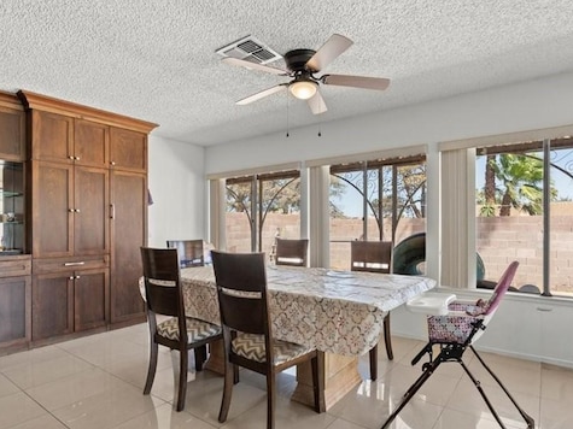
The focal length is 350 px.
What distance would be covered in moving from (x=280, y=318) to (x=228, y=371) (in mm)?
441

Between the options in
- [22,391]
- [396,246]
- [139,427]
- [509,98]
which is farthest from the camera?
[396,246]

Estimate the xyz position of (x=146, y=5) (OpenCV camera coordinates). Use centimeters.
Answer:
(-82, -124, 215)

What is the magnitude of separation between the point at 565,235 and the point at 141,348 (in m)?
4.14

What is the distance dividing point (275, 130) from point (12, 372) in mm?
3835

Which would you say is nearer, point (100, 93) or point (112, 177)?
point (100, 93)

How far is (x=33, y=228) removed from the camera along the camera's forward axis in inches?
142

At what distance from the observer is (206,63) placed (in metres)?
2.88

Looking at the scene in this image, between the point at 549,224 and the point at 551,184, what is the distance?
37 centimetres

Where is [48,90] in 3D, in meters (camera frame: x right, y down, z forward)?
(-2.29, -1.19, 3.53)

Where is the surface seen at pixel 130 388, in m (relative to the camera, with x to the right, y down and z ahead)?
(-1.16, 1.31, 2.62)

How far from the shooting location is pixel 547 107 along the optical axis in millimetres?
2984

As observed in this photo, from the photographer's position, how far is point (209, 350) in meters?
3.09

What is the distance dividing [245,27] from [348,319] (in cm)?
197

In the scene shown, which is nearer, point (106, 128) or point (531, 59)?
point (531, 59)

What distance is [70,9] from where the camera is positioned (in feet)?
7.22

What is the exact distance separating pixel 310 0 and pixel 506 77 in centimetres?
207

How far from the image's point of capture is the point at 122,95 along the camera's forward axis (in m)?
3.64

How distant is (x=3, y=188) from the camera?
3.81 meters

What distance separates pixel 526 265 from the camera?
316 cm

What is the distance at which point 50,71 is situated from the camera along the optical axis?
308 cm

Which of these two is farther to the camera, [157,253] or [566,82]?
[566,82]

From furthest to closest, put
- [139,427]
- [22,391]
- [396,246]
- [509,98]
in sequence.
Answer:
1. [396,246]
2. [509,98]
3. [22,391]
4. [139,427]
